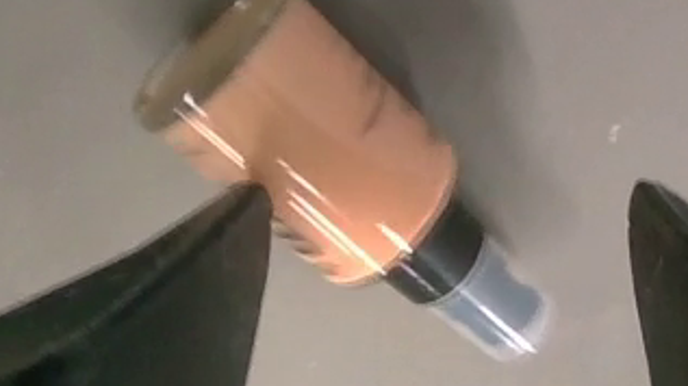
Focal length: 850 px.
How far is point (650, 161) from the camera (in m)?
0.206
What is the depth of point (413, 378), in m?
0.220
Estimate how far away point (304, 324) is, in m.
0.206
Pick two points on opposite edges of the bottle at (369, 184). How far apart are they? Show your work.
Real size ≈ 3.4 cm
Endpoints: (302, 252), (428, 126)
Apparent size = sqrt((428 - 302)^2 + (252 - 126)^2) = 178 px
